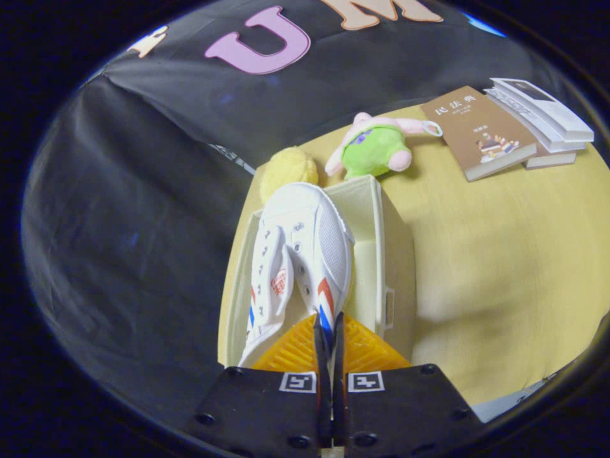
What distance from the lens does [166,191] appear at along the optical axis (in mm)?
628

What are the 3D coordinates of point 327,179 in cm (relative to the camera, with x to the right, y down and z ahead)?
(5.4, -14.3, 50.3)

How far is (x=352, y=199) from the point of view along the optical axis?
0.241 meters

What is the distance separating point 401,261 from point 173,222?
2.365 feet

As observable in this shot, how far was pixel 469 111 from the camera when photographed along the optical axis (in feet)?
0.867

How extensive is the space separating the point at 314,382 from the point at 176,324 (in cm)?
73.3

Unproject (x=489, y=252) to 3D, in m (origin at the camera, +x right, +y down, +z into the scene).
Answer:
(0.279, 0.039, 0.224)

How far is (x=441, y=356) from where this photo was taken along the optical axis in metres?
0.200

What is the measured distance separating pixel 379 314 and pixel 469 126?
424 millimetres

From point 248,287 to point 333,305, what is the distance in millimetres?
192

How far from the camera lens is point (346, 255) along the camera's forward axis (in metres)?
0.136

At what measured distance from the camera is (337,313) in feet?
0.397

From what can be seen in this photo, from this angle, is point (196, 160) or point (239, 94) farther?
point (196, 160)

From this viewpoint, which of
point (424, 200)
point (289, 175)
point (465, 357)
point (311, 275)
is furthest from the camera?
point (289, 175)

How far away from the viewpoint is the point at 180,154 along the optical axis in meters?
0.671

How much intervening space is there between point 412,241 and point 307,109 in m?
0.626

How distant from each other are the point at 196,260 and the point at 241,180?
0.451 meters

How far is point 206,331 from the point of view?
618mm

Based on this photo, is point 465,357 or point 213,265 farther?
point 213,265

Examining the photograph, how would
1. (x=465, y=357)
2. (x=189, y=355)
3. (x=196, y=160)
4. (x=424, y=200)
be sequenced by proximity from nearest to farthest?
(x=465, y=357)
(x=424, y=200)
(x=189, y=355)
(x=196, y=160)

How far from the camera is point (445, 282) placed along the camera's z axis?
25.5cm

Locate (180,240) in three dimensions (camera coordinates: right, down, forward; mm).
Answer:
(-444, 42, 648)

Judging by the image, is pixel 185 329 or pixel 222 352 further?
pixel 185 329
